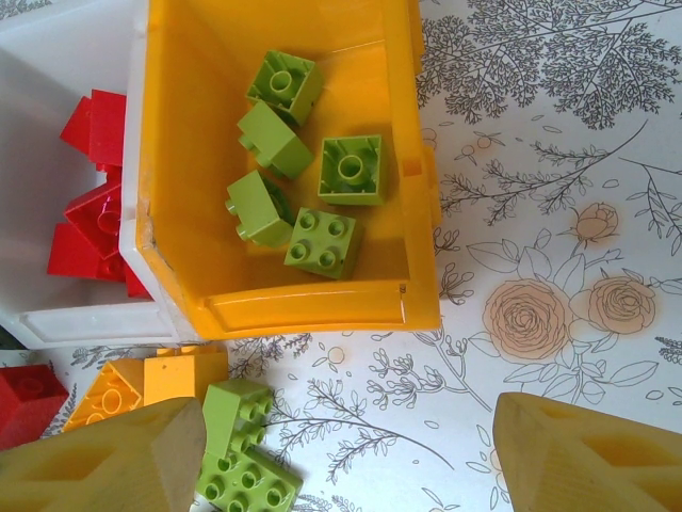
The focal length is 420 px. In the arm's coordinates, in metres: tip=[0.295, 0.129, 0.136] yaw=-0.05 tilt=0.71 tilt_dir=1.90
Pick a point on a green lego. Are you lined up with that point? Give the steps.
Green lego: pixel (240, 448)
Where the gripper would land if lowered straight down: (422, 376)
Error right in the image ≈ -0.086 m
Error up in the image ≈ -0.032 m
Image right, in the arm's axes = (cos(yaw), sin(yaw)) = (cos(-0.05), sin(-0.05)) = (0.999, -0.050)
Image up, in the arm's axes = (-sin(yaw), cos(yaw)) = (0.050, 0.999)
Move = error right * image right + error up * image up = -0.086 * (0.999, -0.050) + (-0.032) * (0.050, 0.999) = (-0.088, -0.028) m
Goal = tip + move = (0.295, 0.129) + (-0.088, -0.028) = (0.207, 0.101) m
Length of the move = sqrt((-0.088)^2 + (-0.028)^2) = 0.092 m
Lined up (within 0.02 m)? 0.092 >= 0.02, so no
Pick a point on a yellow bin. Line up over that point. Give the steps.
Yellow bin: pixel (320, 304)
Where the gripper would land if lowered straight down: (422, 376)
Error right in the image ≈ -0.038 m
Error up in the image ≈ 0.034 m
Image right, in the arm's axes = (cos(yaw), sin(yaw)) = (cos(-0.05), sin(-0.05)) = (0.999, -0.050)
Image up, in the arm's axes = (-sin(yaw), cos(yaw)) = (0.050, 0.999)
Move = error right * image right + error up * image up = -0.038 * (0.999, -0.050) + 0.034 * (0.050, 0.999) = (-0.036, 0.036) m
Goal = tip + move = (0.295, 0.129) + (-0.036, 0.036) = (0.259, 0.165) m
Length of the move = sqrt((-0.036)^2 + 0.036^2) = 0.051 m
Already lined up (within 0.02 m)? 0.051 >= 0.02, so no
